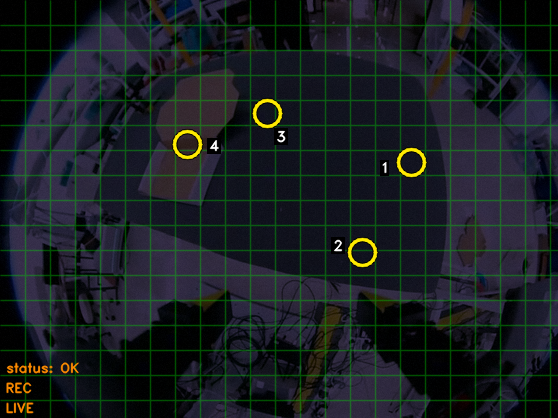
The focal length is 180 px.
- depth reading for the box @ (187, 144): 352 millimetres
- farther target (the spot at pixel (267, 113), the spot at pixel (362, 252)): the spot at pixel (267, 113)
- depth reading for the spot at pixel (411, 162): 318 millimetres
